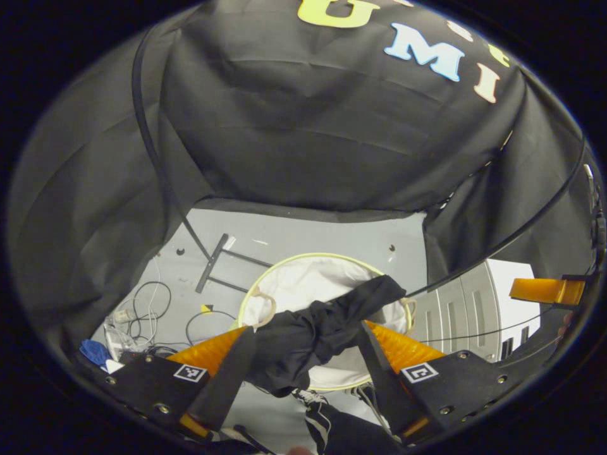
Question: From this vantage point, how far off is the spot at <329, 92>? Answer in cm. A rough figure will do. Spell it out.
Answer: fifty-seven centimetres

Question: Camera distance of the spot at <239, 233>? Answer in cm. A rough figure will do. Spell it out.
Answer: eighty-five centimetres

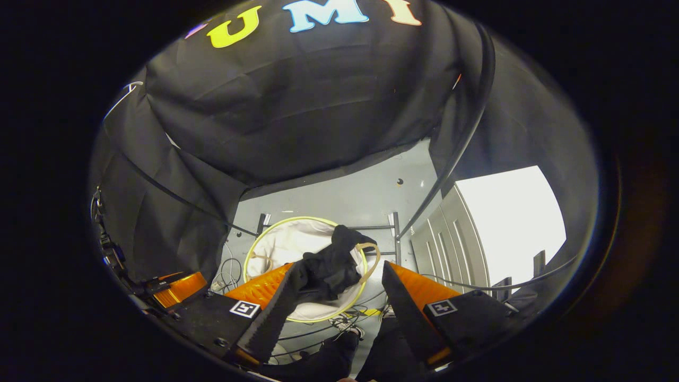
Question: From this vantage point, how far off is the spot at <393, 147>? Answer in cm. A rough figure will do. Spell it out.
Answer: one hundred nine centimetres

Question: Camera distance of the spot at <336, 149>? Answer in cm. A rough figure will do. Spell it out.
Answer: ninety-five centimetres

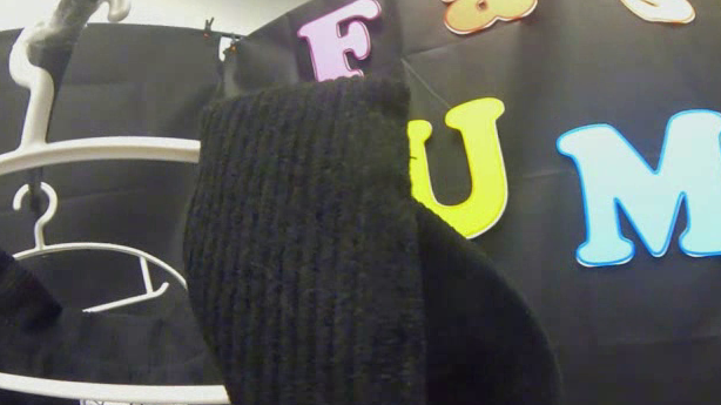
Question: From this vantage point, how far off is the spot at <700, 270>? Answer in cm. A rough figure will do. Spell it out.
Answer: forty-four centimetres

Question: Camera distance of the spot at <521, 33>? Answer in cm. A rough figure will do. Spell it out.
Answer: seventy-two centimetres

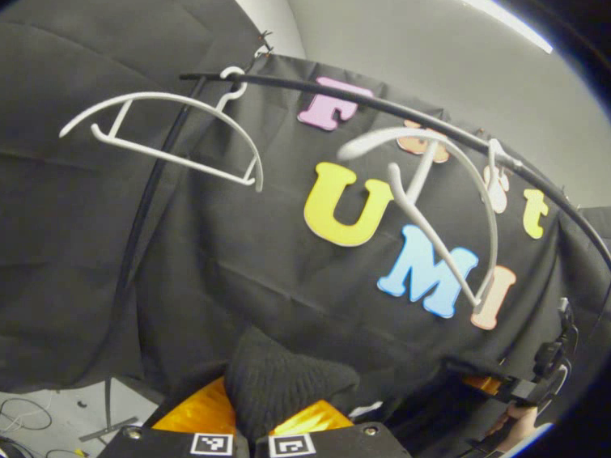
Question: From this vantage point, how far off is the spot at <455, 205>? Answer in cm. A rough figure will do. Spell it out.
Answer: ninety-six centimetres

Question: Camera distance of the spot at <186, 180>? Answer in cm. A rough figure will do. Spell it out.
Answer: ninety-nine centimetres

